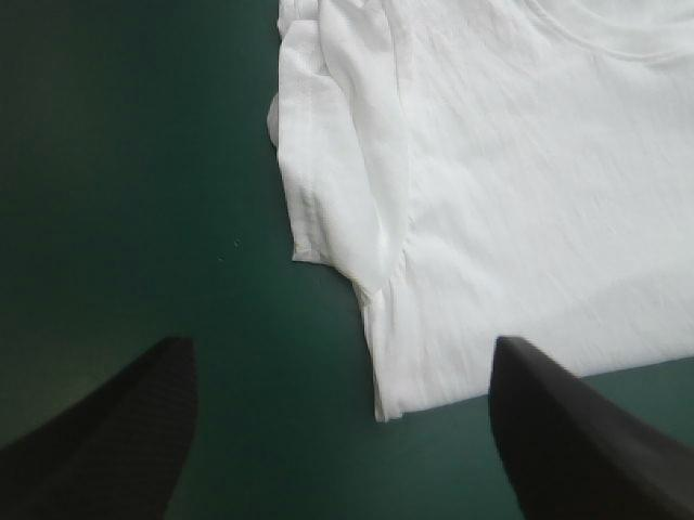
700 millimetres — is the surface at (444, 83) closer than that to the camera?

Yes

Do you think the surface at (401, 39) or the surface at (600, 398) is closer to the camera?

The surface at (600, 398)

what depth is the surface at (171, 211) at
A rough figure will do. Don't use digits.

Three hundred forty-one millimetres

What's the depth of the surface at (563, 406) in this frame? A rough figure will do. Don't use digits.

Eighty-seven millimetres

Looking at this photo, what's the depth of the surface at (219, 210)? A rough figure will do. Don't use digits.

Three hundred forty-one millimetres

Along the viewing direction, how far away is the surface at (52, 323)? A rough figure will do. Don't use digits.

Three hundred twenty-seven millimetres

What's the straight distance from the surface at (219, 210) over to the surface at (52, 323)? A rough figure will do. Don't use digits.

One hundred twenty millimetres

